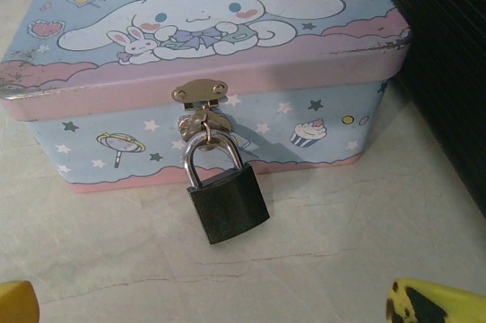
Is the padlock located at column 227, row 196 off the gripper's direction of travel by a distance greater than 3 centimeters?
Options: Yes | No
No
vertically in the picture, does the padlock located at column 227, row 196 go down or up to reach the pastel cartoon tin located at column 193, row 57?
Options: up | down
up
